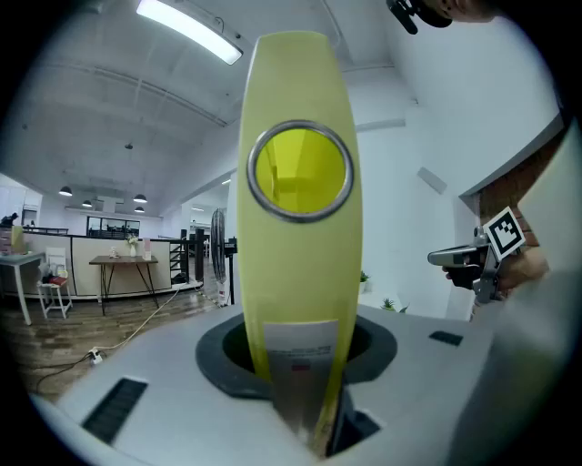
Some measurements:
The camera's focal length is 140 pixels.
**hey which is further back, the spot at pixel x=190, y=299 or the spot at pixel x=378, y=174**
The spot at pixel x=190, y=299.

**What's the camera's distance to the spot at pixel x=259, y=288?**
Roughly 6 cm.

**How far away from the viewer does the spot at pixel x=210, y=169 sit?**
Roughly 225 cm.

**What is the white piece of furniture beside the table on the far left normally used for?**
It is a chair, normally used for sitting on.

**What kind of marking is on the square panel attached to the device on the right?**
A black and white blocky pattern

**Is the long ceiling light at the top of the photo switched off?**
No, it's on

**What is the distance between the camera and the folder at pixel x=296, y=272?**
Roughly 6 cm.

